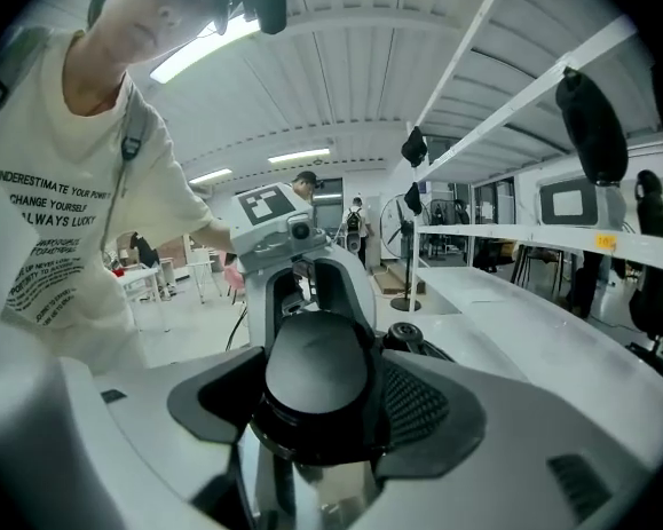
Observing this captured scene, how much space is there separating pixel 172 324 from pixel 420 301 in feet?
11.751

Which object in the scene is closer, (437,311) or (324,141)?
(437,311)

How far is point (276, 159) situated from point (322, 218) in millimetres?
2051

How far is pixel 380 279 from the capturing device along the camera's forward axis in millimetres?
3244

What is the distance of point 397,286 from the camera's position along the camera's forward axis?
2.754m

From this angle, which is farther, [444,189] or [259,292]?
[444,189]

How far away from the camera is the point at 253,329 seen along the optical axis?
0.120 meters

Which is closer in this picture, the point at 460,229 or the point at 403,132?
the point at 460,229

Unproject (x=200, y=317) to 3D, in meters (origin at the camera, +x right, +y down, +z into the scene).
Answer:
(-1.861, 0.755, 2.048)

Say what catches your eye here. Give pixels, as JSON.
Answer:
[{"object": "black valve knob", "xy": [409, 338]}]

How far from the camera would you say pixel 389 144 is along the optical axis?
11.083 ft

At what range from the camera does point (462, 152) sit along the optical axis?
0.698m

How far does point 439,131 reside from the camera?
114.2cm

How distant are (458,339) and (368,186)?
4178mm

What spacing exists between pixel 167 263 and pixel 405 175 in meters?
6.242

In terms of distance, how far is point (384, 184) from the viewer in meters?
4.328

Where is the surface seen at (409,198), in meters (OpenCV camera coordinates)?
(0.664, -0.563, 1.362)

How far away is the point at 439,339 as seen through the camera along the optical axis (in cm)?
133.3
